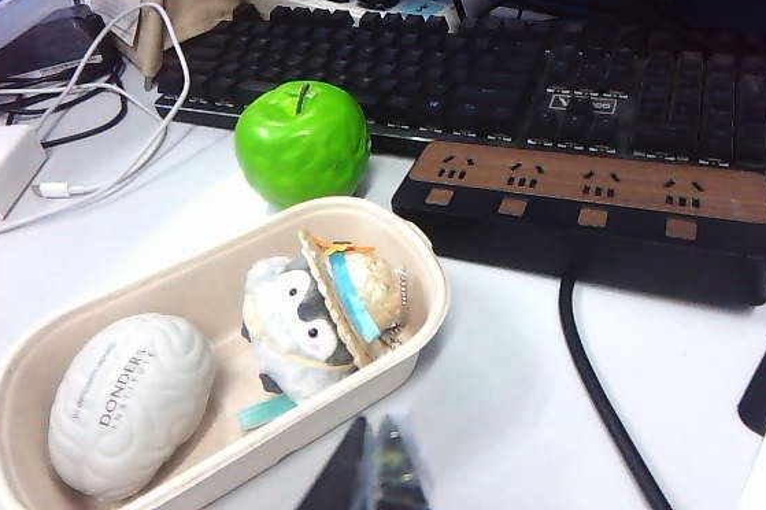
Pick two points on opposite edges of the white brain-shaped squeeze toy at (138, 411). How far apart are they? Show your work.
True size ≈ 5.7 cm
Edge pixels: (76, 355), (177, 447)
Size in the image = √((177 − 76)² + (447 − 355)²) = 137 px
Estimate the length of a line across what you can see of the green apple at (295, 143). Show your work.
True size ≈ 7.9 cm
Edge pixels: (236, 156), (367, 128)
Size in the image = √((367 − 236)² + (156 − 128)²) = 134 px
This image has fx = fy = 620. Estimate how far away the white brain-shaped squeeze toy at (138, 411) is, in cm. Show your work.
Distance = focal length × true size / size in the image = 620 × 5.7 / 137 = 25.8 cm
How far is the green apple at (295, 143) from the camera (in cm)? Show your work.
Distance = focal length × true size / size in the image = 620 × 7.9 / 134 = 36.6 cm
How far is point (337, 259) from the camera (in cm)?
27.7
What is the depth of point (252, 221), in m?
0.391
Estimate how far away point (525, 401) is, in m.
0.285
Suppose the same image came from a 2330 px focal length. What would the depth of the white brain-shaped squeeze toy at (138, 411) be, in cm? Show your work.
Distance = focal length × true size / size in the image = 2330 × 5.7 / 137 = 96.9 cm
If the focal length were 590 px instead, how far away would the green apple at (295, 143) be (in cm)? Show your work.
Distance = focal length × true size / size in the image = 590 × 7.9 / 134 = 34.8 cm
